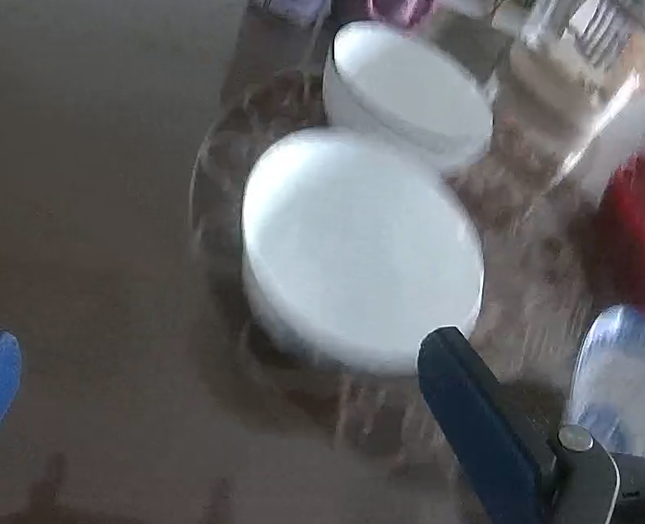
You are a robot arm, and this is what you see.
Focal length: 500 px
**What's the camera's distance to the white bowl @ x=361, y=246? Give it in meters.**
0.246 m

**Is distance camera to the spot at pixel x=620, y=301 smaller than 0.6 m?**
yes

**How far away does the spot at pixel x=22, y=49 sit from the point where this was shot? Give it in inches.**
10.3 in

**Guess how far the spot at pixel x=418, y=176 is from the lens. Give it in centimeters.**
24.8 cm

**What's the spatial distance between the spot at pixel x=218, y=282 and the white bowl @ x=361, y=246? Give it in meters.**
0.071 m

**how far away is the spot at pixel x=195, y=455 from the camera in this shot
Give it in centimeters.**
18.9 cm

